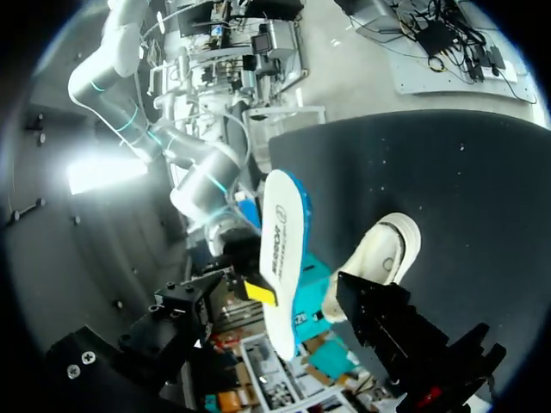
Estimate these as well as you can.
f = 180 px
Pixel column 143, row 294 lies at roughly 2.4 meters from the camera.
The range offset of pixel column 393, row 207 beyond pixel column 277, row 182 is 0.1 meters.
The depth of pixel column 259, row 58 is 1.6 meters.
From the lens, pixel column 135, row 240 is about 2.8 meters away.
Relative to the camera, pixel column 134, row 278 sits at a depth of 2.4 meters.
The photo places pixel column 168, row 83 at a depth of 3.3 meters.
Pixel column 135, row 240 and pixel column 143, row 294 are 1.1 meters apart.
